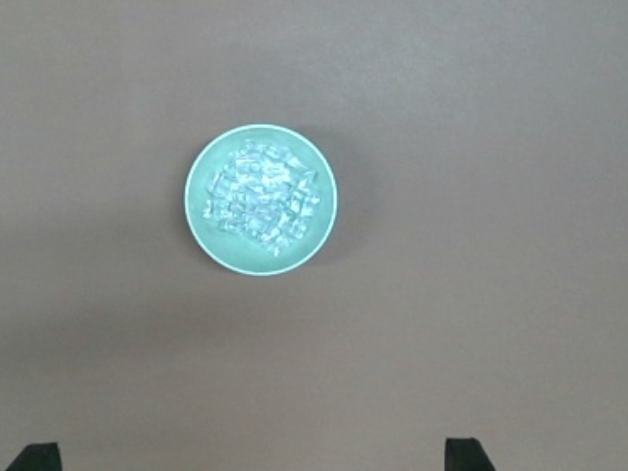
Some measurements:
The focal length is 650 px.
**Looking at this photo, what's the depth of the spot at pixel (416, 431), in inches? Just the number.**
26.3

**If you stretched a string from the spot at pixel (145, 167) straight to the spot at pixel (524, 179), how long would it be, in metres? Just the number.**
0.361

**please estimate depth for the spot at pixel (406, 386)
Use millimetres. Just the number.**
659

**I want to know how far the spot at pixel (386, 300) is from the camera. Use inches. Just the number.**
25.3

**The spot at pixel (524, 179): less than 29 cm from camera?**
no

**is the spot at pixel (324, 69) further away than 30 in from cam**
no

